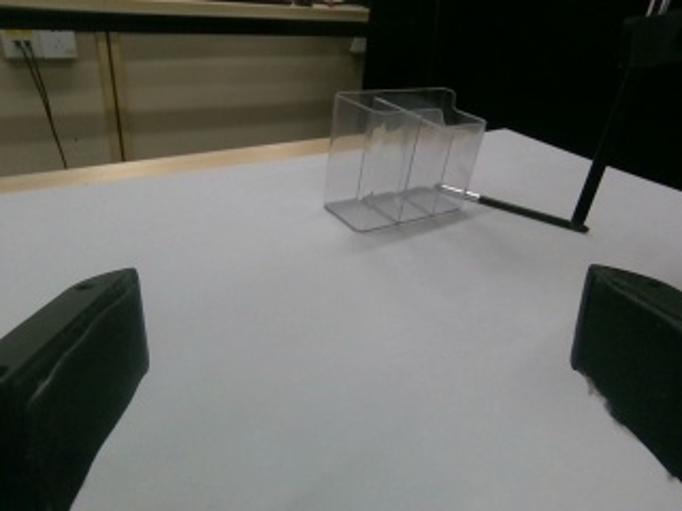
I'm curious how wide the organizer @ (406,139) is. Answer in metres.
My estimate is 0.131 metres.
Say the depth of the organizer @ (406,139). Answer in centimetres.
Roughly 35.4 centimetres.
